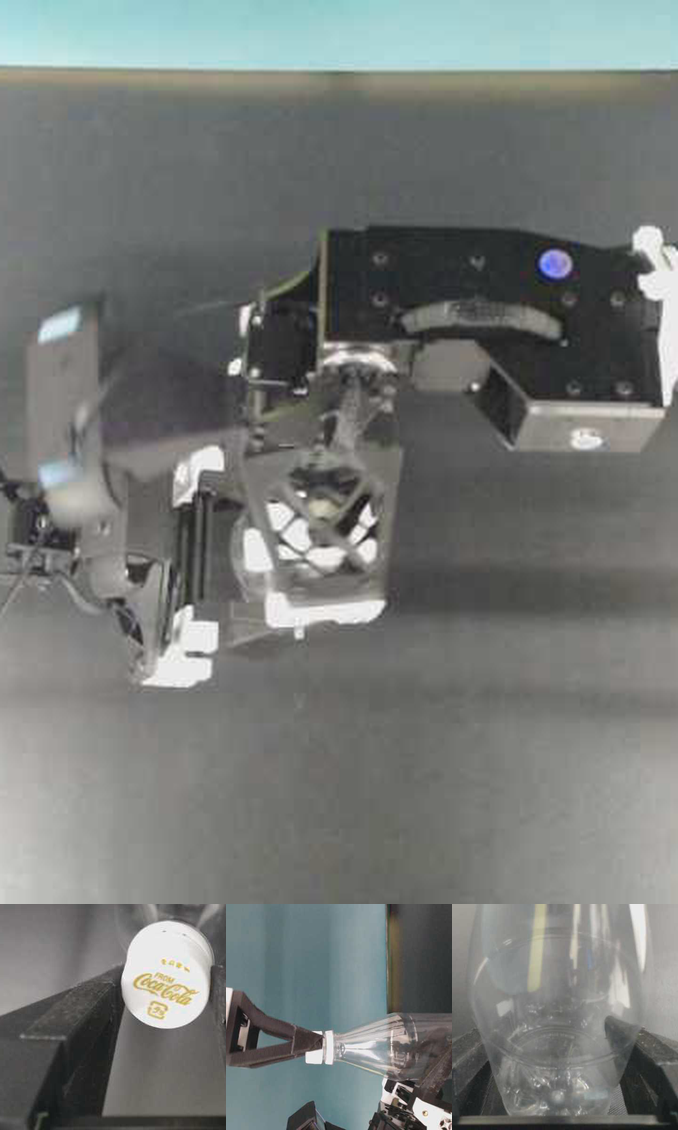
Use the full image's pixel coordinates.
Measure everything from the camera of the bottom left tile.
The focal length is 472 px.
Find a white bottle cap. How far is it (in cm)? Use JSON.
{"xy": [166, 981], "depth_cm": 15.8}
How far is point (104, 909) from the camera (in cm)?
36.8
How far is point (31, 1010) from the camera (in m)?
0.11
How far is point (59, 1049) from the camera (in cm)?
9.1
